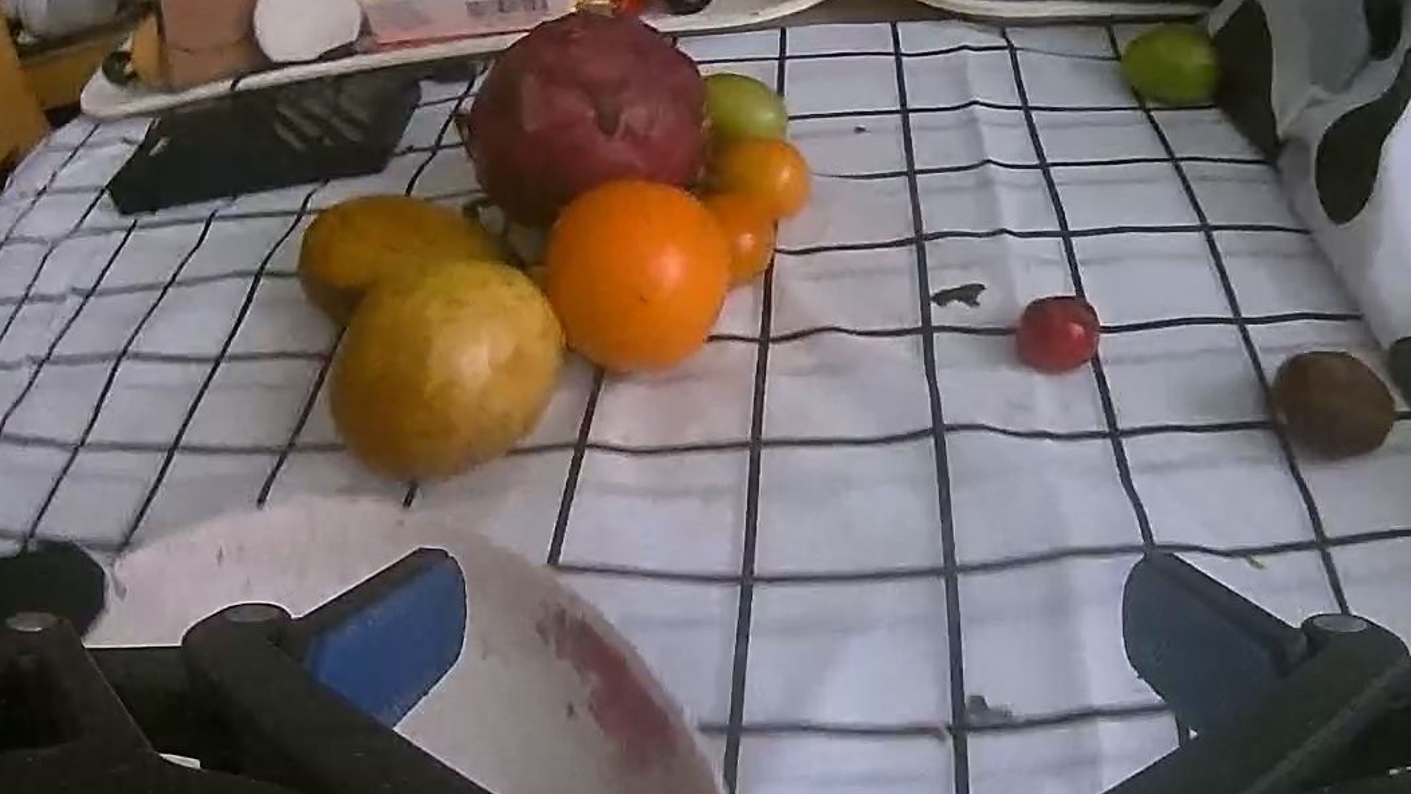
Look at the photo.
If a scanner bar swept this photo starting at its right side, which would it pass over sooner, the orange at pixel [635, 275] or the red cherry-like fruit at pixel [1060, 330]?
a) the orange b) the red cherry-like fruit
b
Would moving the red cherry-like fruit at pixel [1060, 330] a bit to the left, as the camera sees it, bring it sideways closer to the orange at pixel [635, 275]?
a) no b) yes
b
